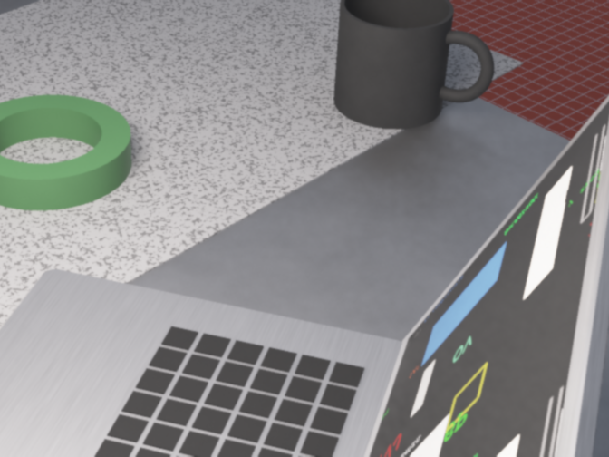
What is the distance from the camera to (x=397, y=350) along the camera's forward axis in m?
0.696

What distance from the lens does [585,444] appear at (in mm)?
383

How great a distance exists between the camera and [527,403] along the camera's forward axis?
439mm

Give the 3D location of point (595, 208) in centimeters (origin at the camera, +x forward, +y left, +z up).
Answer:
(50.4, -11.6, 0.8)

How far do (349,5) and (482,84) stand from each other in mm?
116

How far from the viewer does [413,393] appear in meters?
0.604

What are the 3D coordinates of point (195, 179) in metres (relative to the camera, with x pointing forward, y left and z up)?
(0.856, 0.074, 0.034)

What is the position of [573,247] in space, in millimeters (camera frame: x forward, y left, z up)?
(500, -106, -7)

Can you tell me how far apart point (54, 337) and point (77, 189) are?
0.151m

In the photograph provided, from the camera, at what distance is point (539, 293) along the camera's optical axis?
1.658 feet

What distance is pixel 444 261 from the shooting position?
2.597ft

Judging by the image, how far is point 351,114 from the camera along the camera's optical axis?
3.060ft

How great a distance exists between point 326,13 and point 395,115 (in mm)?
206

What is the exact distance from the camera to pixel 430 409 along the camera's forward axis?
55.7 centimetres

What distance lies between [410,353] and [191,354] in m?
0.119

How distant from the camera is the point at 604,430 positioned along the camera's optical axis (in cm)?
67.0
